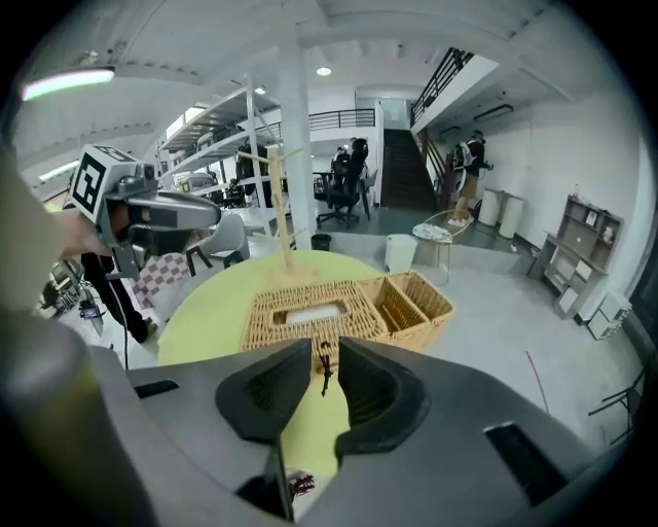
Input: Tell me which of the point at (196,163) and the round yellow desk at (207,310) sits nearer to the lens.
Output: It looks like the round yellow desk at (207,310) is nearer.
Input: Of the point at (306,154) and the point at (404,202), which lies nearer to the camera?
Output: The point at (306,154) is closer.
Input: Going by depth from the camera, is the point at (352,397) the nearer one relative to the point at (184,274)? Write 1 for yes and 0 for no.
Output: 1
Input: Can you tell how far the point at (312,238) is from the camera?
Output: 1.97 m or so.
